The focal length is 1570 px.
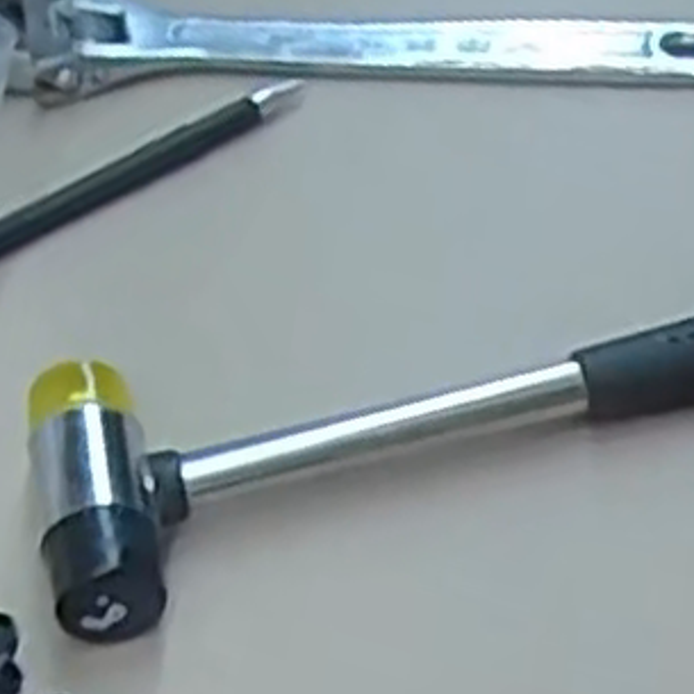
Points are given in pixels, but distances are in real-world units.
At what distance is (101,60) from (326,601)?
0.670 ft

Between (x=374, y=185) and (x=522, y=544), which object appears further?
(x=374, y=185)

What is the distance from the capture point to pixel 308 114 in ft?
1.484

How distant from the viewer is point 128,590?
0.315m

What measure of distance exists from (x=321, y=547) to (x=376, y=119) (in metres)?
0.158

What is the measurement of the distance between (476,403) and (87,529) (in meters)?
0.087

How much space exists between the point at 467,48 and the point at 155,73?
9.4cm

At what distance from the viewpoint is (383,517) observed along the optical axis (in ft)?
1.109

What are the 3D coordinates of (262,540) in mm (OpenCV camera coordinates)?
(-18, 41, 336)

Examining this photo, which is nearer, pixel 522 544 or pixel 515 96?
pixel 522 544

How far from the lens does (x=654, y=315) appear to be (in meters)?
0.427

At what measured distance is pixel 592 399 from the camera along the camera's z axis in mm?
354

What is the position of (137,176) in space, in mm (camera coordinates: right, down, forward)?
(-57, -47, 432)

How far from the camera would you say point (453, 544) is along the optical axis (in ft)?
1.102

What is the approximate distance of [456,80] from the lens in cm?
45.9

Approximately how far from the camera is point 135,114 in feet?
1.522

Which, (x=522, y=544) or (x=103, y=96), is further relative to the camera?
(x=103, y=96)

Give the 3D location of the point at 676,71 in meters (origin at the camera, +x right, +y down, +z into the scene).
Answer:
(0.096, -0.080, 0.449)

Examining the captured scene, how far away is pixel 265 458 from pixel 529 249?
126mm

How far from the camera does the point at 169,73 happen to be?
0.470 meters

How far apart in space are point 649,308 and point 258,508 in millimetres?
142
